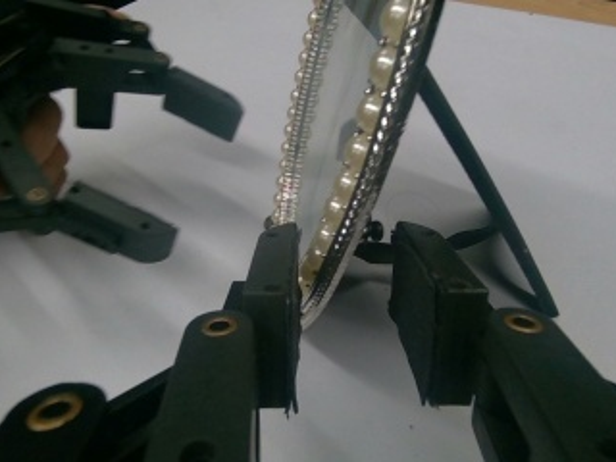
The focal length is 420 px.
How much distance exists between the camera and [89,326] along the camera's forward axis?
7.54 inches

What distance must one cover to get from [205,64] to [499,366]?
0.347 m

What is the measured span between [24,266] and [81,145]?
0.105m

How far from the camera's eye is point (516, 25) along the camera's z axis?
327mm

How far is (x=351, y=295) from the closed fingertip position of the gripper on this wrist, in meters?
0.077

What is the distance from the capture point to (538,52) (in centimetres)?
29.8

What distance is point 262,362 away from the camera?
0.245 ft

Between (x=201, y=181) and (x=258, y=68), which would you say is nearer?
(x=201, y=181)

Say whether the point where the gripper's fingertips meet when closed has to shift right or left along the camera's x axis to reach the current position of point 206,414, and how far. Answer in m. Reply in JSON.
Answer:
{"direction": "left", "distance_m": 0.022}

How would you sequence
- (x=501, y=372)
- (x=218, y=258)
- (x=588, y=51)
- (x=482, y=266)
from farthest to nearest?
(x=588, y=51) → (x=218, y=258) → (x=482, y=266) → (x=501, y=372)

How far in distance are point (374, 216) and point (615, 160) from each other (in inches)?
5.26

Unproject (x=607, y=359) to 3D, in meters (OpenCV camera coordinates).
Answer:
(0.112, 0.048, 0.154)

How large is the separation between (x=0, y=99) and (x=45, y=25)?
5.1 centimetres

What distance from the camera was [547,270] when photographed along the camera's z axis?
0.182m

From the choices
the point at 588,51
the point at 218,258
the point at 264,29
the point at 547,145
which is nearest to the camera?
the point at 218,258

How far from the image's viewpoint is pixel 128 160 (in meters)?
0.272

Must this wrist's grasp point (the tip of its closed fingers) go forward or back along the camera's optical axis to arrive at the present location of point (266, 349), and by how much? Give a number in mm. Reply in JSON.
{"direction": "back", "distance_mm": 38}

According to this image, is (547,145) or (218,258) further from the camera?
(547,145)

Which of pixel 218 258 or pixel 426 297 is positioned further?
pixel 218 258

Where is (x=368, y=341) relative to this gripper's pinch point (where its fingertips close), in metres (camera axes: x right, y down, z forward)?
(0.015, 0.039, 0.058)

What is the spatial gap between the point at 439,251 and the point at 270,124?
216 millimetres

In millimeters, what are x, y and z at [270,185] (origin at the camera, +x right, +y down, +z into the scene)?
(-21, -26, 240)

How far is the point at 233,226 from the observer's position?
222mm

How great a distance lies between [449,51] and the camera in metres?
0.314

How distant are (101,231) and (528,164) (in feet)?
0.696

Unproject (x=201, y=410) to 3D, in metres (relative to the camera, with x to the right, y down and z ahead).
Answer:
(-0.013, 0.022, 0.052)

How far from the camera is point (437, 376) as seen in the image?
2.98 inches
